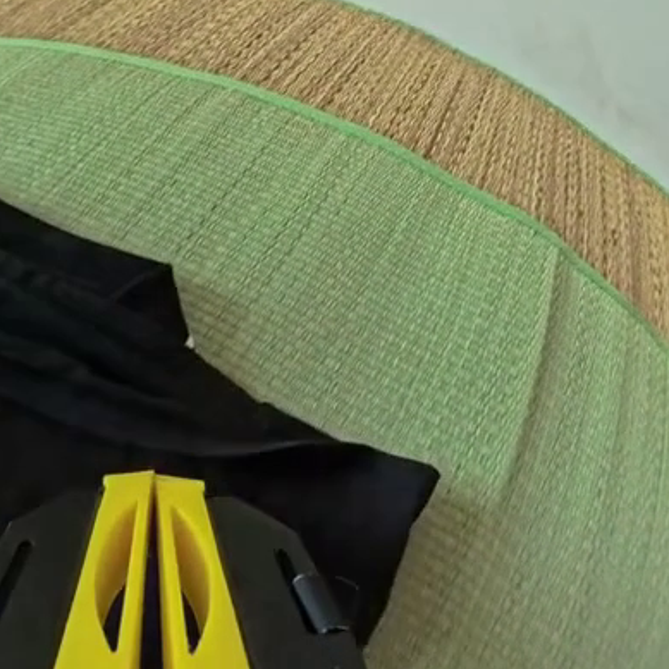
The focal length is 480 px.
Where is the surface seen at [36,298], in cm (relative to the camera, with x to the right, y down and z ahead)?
(-18.4, -3.3, 27.4)

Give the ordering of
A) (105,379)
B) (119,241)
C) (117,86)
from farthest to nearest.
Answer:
(117,86) → (119,241) → (105,379)

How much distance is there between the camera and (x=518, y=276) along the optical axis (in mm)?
431

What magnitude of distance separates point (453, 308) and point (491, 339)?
3.6 centimetres

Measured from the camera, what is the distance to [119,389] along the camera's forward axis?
0.837 feet

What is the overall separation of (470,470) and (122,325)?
0.24 meters

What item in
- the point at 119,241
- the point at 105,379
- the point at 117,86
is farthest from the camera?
the point at 117,86

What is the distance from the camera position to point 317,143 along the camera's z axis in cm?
45.3

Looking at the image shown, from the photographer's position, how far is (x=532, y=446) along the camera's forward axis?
34.7 centimetres

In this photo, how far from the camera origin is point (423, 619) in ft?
0.85

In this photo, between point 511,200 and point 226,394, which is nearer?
point 226,394

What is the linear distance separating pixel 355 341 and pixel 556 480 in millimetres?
177

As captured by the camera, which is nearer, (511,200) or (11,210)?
(11,210)

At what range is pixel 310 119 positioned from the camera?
1.547ft

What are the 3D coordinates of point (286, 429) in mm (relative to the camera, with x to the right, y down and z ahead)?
(-27, 55, 283)

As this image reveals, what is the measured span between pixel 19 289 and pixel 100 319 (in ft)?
0.21

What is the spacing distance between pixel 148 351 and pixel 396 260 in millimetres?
212

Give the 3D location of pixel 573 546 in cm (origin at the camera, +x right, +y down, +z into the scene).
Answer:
(18.3, 13.1, 32.1)

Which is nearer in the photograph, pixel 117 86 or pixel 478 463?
pixel 478 463

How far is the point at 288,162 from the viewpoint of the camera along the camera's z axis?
429mm

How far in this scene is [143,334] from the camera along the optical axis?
0.28 metres

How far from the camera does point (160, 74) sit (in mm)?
469

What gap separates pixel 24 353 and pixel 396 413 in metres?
0.24
